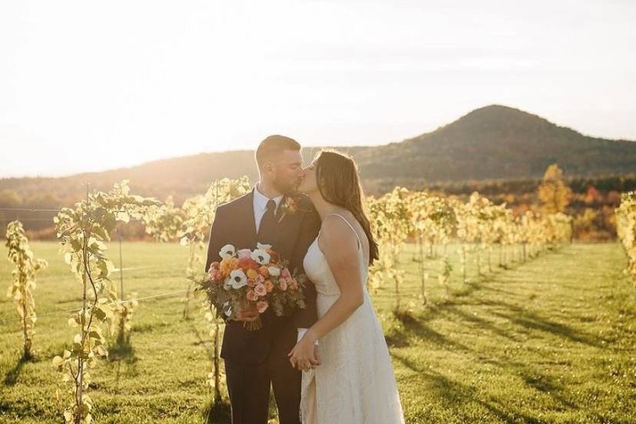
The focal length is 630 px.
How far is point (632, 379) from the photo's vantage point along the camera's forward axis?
8102 mm

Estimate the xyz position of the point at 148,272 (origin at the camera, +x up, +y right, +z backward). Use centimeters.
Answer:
(-217, -609, -2267)

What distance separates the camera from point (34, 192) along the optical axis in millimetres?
18641

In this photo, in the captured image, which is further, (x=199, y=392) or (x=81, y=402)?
(x=199, y=392)

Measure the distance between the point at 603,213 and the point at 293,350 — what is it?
7851cm

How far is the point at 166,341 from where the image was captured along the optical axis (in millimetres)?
10594

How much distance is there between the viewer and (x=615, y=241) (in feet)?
188

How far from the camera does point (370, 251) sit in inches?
153

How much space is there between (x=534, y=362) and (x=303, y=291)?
6591 mm

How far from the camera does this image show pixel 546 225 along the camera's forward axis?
41625mm

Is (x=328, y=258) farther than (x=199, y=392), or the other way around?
(x=199, y=392)

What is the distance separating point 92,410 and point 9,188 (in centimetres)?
327

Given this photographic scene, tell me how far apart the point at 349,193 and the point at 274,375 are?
3.86ft

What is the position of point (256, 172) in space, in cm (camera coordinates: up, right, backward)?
(30, -47, -480)

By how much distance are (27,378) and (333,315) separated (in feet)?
19.8

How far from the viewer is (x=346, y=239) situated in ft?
11.4

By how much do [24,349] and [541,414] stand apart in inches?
280

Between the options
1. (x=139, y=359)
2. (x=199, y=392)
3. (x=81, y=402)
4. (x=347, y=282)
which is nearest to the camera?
(x=347, y=282)

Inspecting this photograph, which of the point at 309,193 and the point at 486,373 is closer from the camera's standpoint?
the point at 309,193

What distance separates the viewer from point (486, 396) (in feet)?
24.1

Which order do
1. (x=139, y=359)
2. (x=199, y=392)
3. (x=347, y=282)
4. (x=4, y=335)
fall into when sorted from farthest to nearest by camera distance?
(x=4, y=335) → (x=139, y=359) → (x=199, y=392) → (x=347, y=282)

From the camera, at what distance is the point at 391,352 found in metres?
9.76

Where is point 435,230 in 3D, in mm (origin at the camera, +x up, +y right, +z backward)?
(-499, 3105, -16719)
